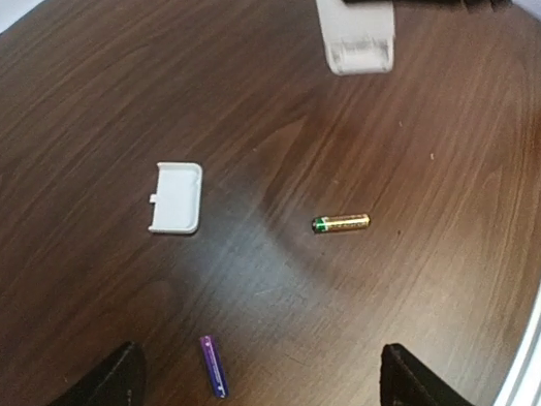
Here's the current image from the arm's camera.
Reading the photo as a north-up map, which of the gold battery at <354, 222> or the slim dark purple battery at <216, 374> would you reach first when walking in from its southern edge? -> the slim dark purple battery
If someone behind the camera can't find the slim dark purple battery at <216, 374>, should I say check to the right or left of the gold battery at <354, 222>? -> left
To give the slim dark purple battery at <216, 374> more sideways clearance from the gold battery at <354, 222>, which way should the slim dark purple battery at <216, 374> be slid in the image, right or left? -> left
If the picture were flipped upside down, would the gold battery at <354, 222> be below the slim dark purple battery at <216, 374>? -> yes
